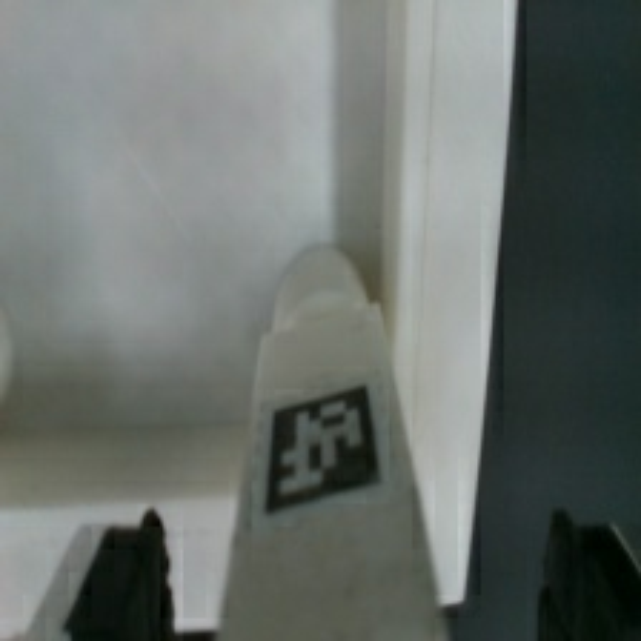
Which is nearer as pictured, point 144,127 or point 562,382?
point 144,127

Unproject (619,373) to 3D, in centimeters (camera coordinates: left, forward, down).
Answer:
(-11.0, 16.9, 1.2)

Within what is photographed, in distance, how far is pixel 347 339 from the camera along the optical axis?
0.109m

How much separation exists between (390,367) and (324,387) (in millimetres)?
15

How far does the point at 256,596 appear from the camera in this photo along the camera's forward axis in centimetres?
7.1

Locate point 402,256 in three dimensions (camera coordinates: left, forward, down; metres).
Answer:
(-0.021, 0.123, -0.009)

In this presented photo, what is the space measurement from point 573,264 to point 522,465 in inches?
1.81

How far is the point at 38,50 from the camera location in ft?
0.430

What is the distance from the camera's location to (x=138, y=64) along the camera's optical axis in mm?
134

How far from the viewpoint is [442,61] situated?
0.374 feet

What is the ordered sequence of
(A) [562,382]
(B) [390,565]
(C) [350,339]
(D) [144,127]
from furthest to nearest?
1. (A) [562,382]
2. (D) [144,127]
3. (C) [350,339]
4. (B) [390,565]

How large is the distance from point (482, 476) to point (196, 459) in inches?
4.15

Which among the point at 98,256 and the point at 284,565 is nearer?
the point at 284,565

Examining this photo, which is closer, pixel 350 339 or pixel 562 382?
pixel 350 339

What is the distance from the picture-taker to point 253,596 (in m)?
0.071

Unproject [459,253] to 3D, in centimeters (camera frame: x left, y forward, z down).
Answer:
(-3.7, 12.4, -1.0)

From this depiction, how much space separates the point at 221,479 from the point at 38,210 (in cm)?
7.3

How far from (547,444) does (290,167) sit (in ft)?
0.373

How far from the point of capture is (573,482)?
177mm

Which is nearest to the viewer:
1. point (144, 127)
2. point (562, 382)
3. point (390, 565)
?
point (390, 565)

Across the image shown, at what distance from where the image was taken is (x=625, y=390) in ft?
0.559

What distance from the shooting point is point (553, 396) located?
0.553 feet

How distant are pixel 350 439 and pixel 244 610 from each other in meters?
0.028
